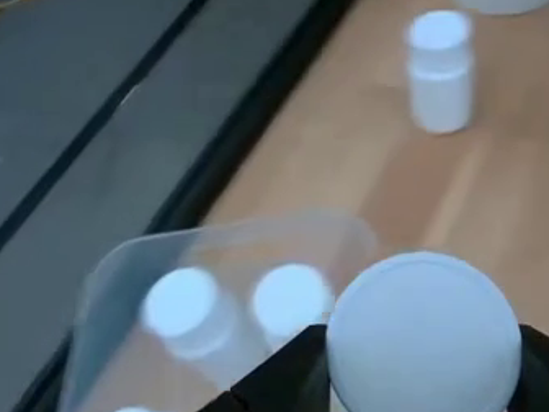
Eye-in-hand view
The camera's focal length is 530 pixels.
Q: Left or right: in which direction does the bottle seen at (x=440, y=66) need to move to be horizontally centred, with the camera kept still?
A: left
Q: Looking through the camera, how would the bottle seen at (x=440, y=66) have to move, left/right, up/down and forward/back, to end up at the white cap seen at (x=422, y=334)? Give it in m.
A: 0.040 to the left / 0.128 down / 0.220 back
Q: Fingers open to 0.06 meters. Is the bottle too wide for them?
A: no
